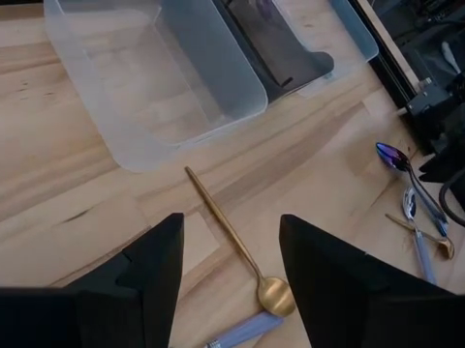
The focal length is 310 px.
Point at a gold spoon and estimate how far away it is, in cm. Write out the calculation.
Position in the image: (276, 299)
Endpoints: (191, 169), (288, 314)
Apparent span = √((288 - 191)² + (314 - 169)²) = 174 px
True span ≈ 17.1 cm
Distance = focal length × true span / apparent span = 310 × 17.1 / 174 = 30.5 cm
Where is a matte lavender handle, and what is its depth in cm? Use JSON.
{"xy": [263, 322], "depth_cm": 29.6}
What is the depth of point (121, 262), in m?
0.069
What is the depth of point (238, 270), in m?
0.309
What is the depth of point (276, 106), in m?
0.429
